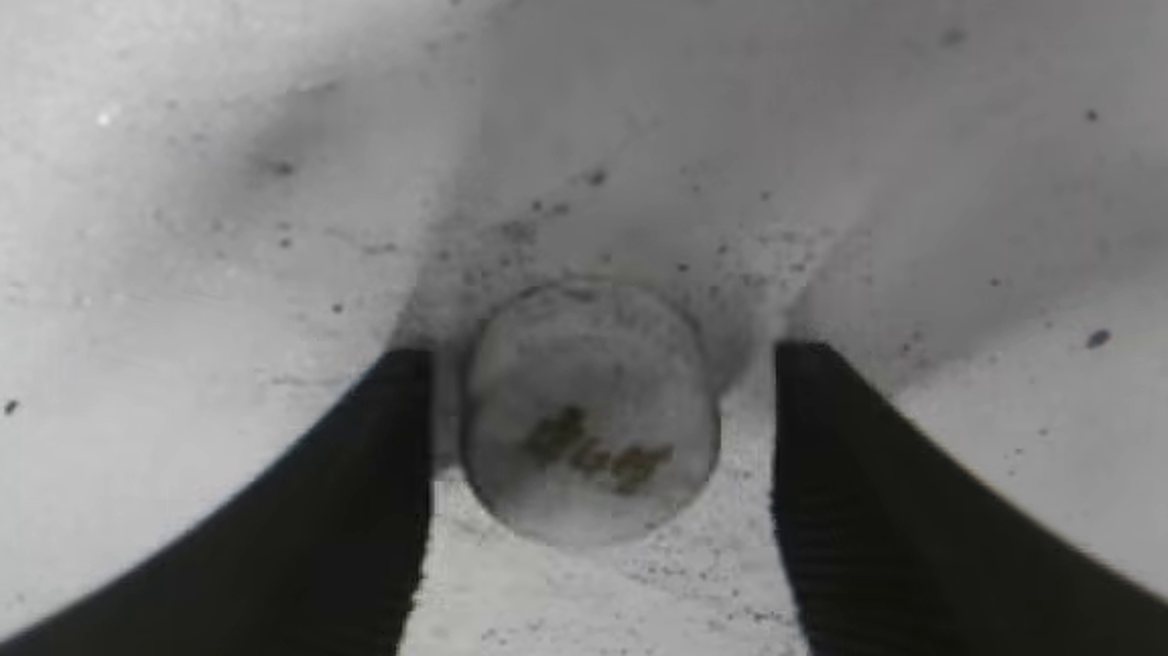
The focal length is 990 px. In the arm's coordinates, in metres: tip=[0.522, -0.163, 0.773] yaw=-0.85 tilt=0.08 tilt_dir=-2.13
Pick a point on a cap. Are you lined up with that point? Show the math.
Cap: at (588, 413)
Spot straight below the gripper: (606, 425)
Offset right in the picture ~ -0.002 m
Offset up in the picture ~ 0.013 m
Picture right, in the arm's axes = (cos(yaw), sin(yaw)) = (cos(-0.85), sin(-0.85)) = (0.660, -0.751)
Picture up, in the arm's axes = (-sin(yaw), cos(yaw)) = (0.751, 0.660)
Move = offset right * picture right + offset up * picture up = -0.002 * (0.660, -0.751) + 0.013 * (0.751, 0.660) = (0.008, 0.010) m
New position = tip + move = (0.522, -0.163) + (0.008, 0.010) = (0.530, -0.153) m
Length of the move = sqrt(0.008**2 + 0.010**2) = 0.013 m
Lined up (within 0.02 m)? 0.013 < 0.02, so yes
